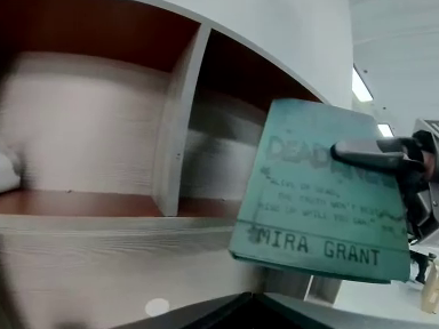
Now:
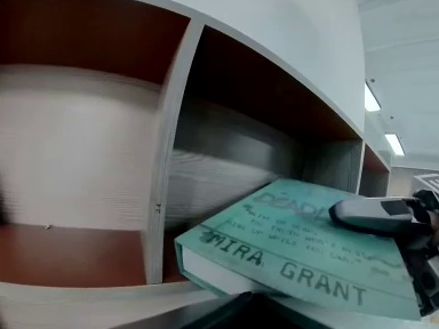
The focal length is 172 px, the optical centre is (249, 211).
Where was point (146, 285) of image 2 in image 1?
[165, 218]
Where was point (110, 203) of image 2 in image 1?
[125, 172]
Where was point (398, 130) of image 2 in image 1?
[390, 121]
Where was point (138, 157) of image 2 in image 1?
[151, 133]
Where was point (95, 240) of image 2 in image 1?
[114, 199]
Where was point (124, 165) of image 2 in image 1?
[138, 139]
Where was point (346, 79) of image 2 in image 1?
[334, 71]
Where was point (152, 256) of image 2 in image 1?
[171, 196]
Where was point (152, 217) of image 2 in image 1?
[174, 165]
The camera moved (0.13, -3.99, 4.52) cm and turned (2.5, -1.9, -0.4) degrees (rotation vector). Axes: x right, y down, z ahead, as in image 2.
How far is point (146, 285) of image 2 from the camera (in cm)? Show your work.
Match in image 1: (165, 218)
Lens distortion: too large to triangulate
Depth by eye ≈ 11.1 cm
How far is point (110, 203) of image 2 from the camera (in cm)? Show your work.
Match in image 1: (125, 172)
Lens distortion: too large to triangulate
Depth by eye ≈ 18.6 cm
